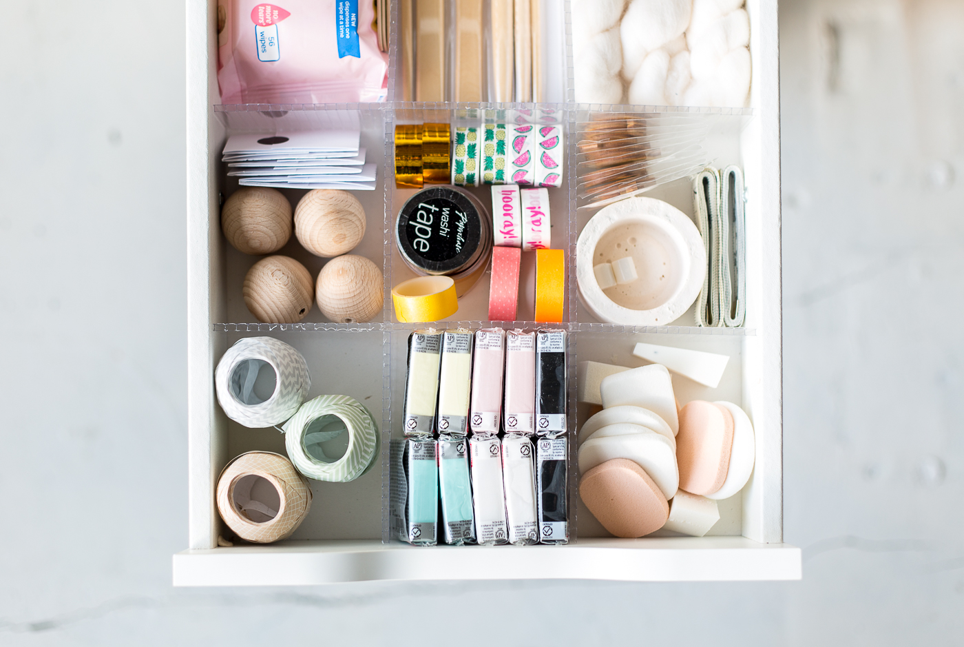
Let me know the depth of the black washi tape jar. (in cm) Answer: 37 centimeters.
How far is the round beauty blender sponge at pixel <737, 453> from where the picture was taken, in cm? Answer: 38 centimeters.
Would you say the tan ribbon spool at pixel <286, 494> lies more than 70 centimeters from where the camera is? Reply YES or NO. Answer: NO.
What's the distance between the pink washi tape roll at pixel <504, 284> and the tan ribbon spool at pixel <286, 494>, in cm? Answer: 15 centimeters.
Let me check the distance from the black washi tape jar at pixel <445, 234> to pixel <950, 209>. (in cm) Answer: 36 centimeters.
Let me know the depth of the pink washi tape roll at pixel <504, 284>. (in cm) Answer: 37 centimeters.
